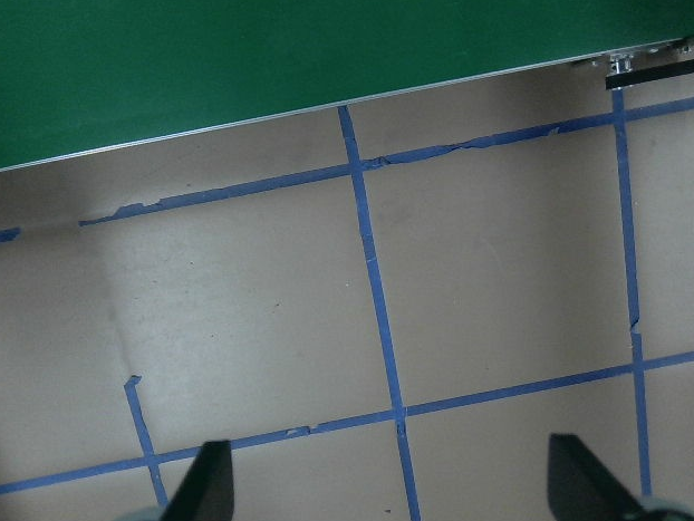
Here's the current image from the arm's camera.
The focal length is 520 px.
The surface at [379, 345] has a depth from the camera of 490mm.
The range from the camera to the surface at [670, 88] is 453mm.
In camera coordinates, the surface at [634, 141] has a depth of 461mm.
